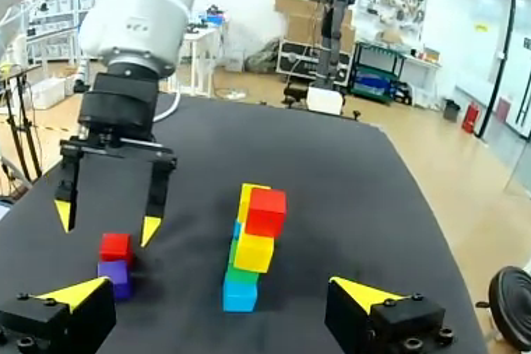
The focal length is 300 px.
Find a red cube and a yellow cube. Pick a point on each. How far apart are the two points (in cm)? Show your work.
Red cube: at (267, 210), depth ≈ 23.6 cm
Yellow cube: at (255, 252), depth ≈ 24.3 cm
Offset in the image plane ≈ 3.8 cm
Depth offset = 24.3 - 23.6 = 0.7 cm
Straight-line distance = √(offset in the image plane² + depth offset²) = √(3.8² + 0.7²) = 3.9 cm
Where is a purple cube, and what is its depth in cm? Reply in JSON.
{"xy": [108, 269], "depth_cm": 27.1}
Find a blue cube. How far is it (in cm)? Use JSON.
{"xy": [239, 294], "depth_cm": 26.7}
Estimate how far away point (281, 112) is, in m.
0.739
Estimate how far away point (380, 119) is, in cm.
306.6
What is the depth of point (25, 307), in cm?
6.0
